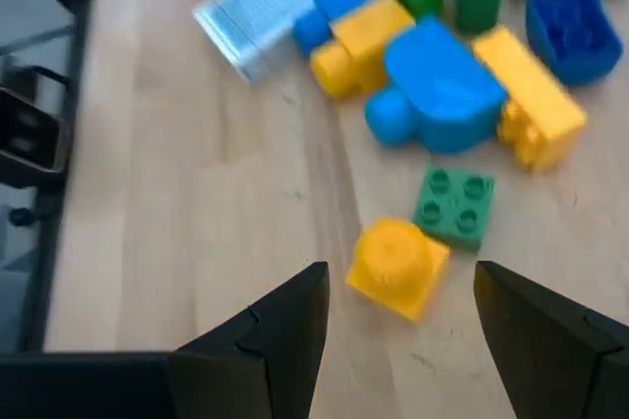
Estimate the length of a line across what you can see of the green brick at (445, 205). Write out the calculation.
Physical size ≈ 3.1 cm
Opposite edges: (418, 199), (488, 215)
Apparent size = √((488 − 418)² + (215 − 199)²) = 72 px
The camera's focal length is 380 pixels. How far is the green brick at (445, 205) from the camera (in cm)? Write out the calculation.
Distance from the camera = focal length × physical size / apparent size = 380 × 3.1 / 72 = 16.4 cm
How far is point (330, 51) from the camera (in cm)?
20.4
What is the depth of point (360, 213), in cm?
19.6
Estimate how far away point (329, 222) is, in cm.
19.8
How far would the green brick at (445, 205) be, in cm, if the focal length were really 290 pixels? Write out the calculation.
Distance from the camera = focal length × physical size / apparent size = 290 × 3.1 / 72 = 12.5 cm
